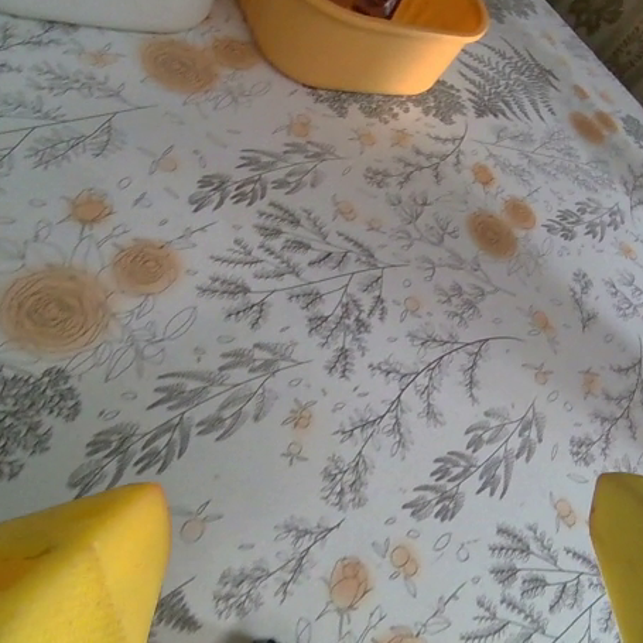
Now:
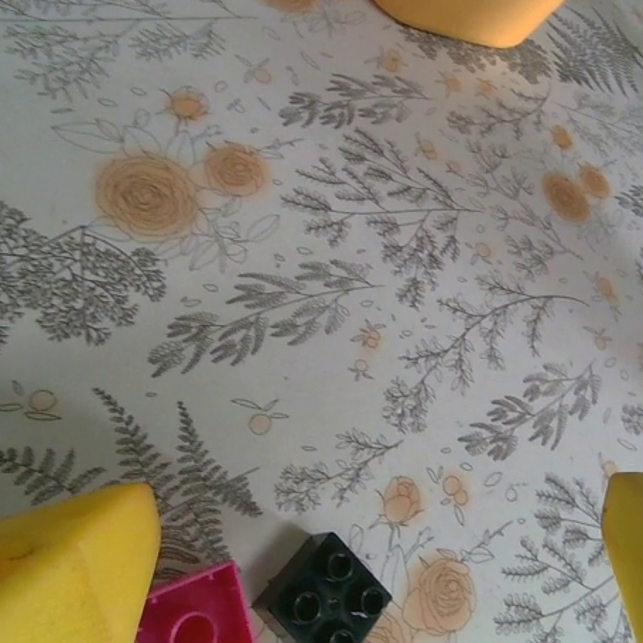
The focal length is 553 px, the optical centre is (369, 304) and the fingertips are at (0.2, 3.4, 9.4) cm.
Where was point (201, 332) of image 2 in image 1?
[122, 445]
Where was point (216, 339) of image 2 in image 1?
[139, 449]
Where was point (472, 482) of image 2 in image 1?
[421, 549]
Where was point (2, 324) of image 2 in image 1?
out of view
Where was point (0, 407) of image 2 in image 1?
out of view
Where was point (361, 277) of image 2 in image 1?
[286, 356]
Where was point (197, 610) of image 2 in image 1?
out of view
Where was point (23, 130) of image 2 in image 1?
out of view
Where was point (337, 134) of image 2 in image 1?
[250, 212]
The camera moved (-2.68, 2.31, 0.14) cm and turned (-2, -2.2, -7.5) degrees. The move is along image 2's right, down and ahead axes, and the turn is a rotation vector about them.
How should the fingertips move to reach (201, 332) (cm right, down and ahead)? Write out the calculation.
In image 1: (122, 445)
Lens distortion: small
Corrected for the turn = (122, 445) rotated by (2, 2.2, 7.5) degrees = (134, 391)
Parallax in x = 134 - 201 = -67 px
Pixels from centre = 134 - 369 = -235 px
Depth = (focal length × move right - pixels from centre × move ahead) / parallax = (553 × (-2.68) - (-235) × 0.14) / (-67) = (-1482.04 - (-32.9)) / (-67) = -1449.14 / (-67) = 21.6 cm
Right of the camera = (x - centre x) × depth / focal length = (201 - 369) × 21.6 / 553 = -6.6 cm
Down from the camera = (y - centre y) × depth / focal length = (332 - 304) × 21.6 / 553 = 1.1 cm
Offset = (right, down, depth) - fingertips = (-6.6, 1.1, 21.6) - (0.2, 3.4, 9.4) = (-6.8, -2.3, 12.2) cm
Between the fingers? no
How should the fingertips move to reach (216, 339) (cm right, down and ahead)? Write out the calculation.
In image 1: (139, 449)
Lens distortion: small
Corrected for the turn = (139, 449) rotated by (2, 2.2, 7.5) degrees = (150, 397)
Parallax in x = 150 - 216 = -66 px
Pixels from centre = 150 - 369 = -219 px
Depth = (focal length × move right - pixels from centre × move ahead) / parallax = (553 × (-2.68) - (-219) × 0.14) / (-66) = (-1482.04 - (-30.66)) / (-66) = -1451.38 / (-66) = 22.0 cm
Right of the camera = (x - centre x) × depth / focal length = (216 - 369) × 22.0 / 553 = -6.1 cm
Down from the camera = (y - centre y) × depth / focal length = (339 - 304) × 22.0 / 553 = 1.4 cm
Offset = (right, down, depth) - fingertips = (-6.1, 1.4, 22.0) - (0.2, 3.4, 9.4) = (-6.3, -2.0, 12.6) cm
Between the fingers? no
